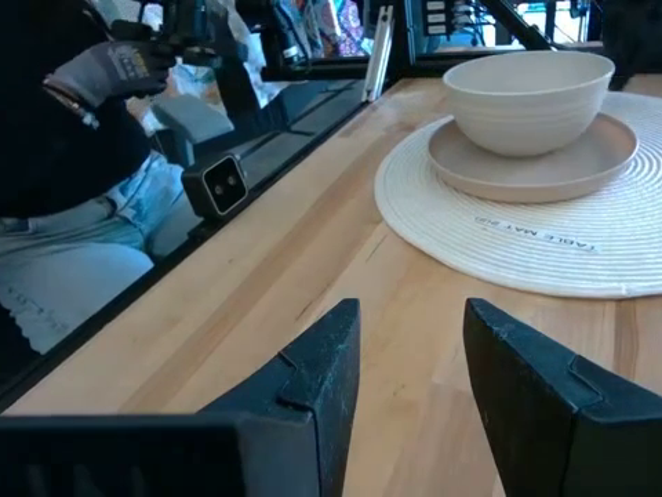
Give the up/down error between the gripper's forward axis and the small white bowl at (524,95), measured in the wrist camera view. Answer in centimetres.
Answer: 4.4 cm up.
Lateral offset, tool tip to the small white bowl at (524,95), in centimetres?
Answer: 10.1 cm to the right.
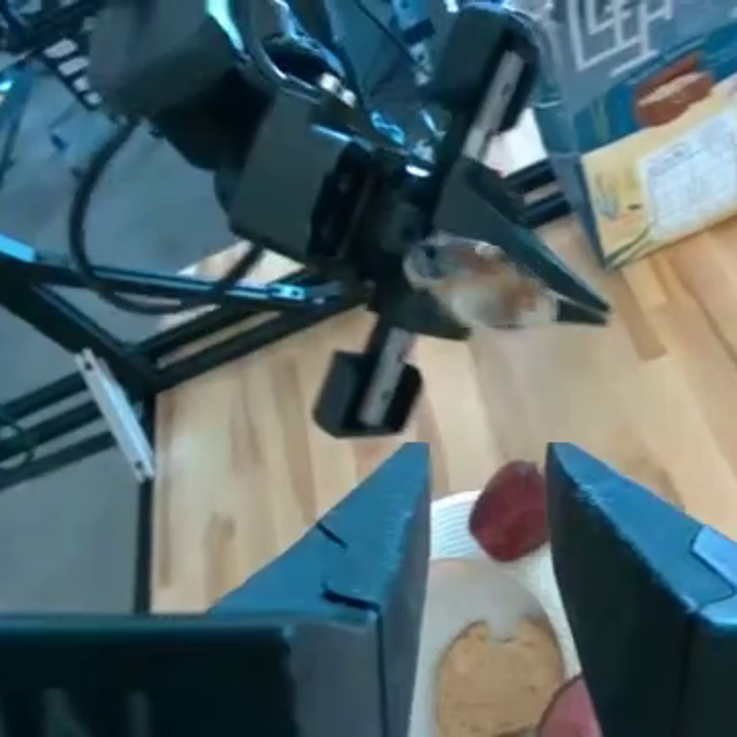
Give the up/down error between the gripper's forward axis and the dark red fruit at (508,514), measured in the wrist camera view. Answer in centimetres.
Answer: 22.6 cm down.
Lateral offset, tool tip to the dark red fruit at (508,514), in centimetres?
Answer: 4.2 cm to the right.
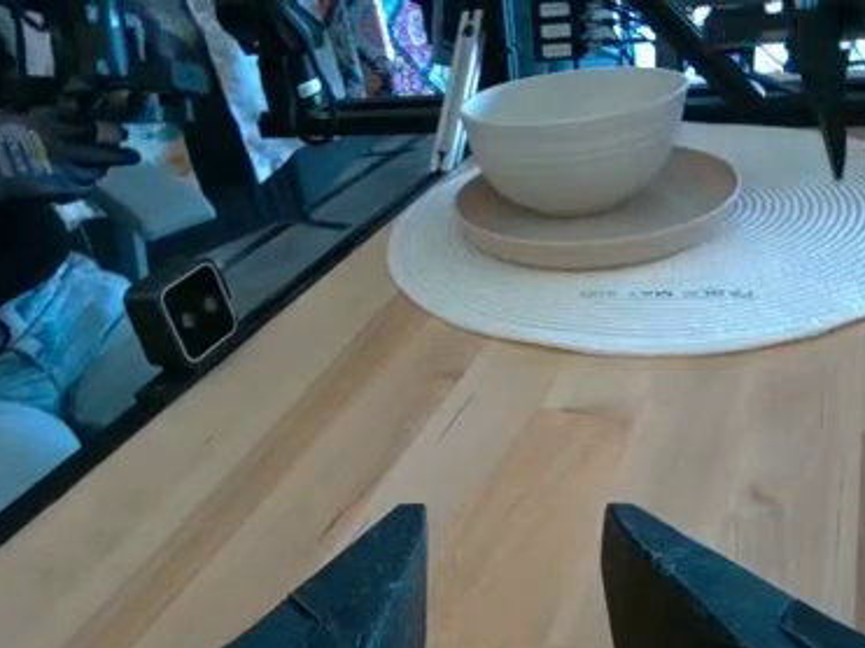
Give the up/down error between the gripper's forward axis and the small white bowl at (570,129), measured in the wrist camera view. Answer in centimetres.
Answer: 5.8 cm up.
Lateral offset, tool tip to the small white bowl at (570,129), in centimetres?
Answer: 5.1 cm to the right.
